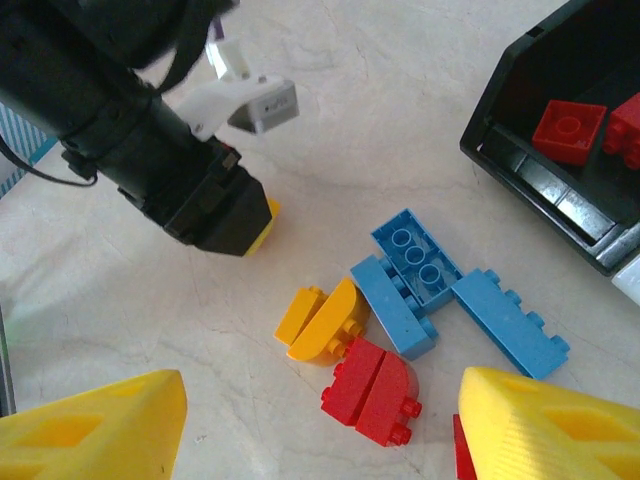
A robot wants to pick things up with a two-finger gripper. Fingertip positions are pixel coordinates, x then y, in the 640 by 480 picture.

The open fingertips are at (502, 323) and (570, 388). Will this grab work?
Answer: No

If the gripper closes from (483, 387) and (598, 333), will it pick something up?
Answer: Yes

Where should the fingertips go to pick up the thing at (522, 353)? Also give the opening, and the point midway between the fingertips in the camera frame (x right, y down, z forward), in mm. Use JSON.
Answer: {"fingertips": [[475, 351], [541, 301]], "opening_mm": 47, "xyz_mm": [112, 50, 227]}

